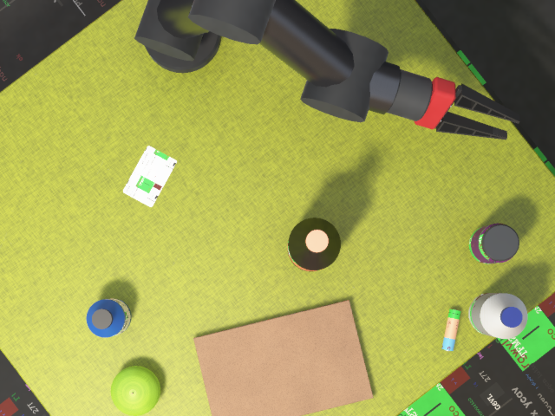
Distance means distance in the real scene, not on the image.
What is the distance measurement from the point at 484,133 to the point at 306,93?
279 mm

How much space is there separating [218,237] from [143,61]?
31.2 cm

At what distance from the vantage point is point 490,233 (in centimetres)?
174.0

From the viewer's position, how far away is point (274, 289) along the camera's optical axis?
1854 millimetres

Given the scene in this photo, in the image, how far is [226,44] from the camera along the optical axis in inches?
74.02

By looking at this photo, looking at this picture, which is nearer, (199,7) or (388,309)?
(199,7)

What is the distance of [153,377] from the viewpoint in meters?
1.80

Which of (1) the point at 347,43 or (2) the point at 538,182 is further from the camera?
(2) the point at 538,182

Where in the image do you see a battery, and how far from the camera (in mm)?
(451, 329), 1831 mm

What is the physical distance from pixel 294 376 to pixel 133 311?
0.905 ft

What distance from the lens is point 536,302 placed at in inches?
72.92

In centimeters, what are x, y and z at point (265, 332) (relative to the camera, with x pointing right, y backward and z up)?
(-1.8, -182.9, -19.6)

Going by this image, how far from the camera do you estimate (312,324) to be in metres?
1.83

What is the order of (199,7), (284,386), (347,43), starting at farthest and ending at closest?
(284,386) → (347,43) → (199,7)

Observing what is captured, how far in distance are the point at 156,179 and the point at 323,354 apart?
38.6cm

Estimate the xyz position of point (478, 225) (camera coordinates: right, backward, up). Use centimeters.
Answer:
(32.2, -186.0, -2.9)

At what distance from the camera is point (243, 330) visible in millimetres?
1829

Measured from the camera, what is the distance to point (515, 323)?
5.487 feet
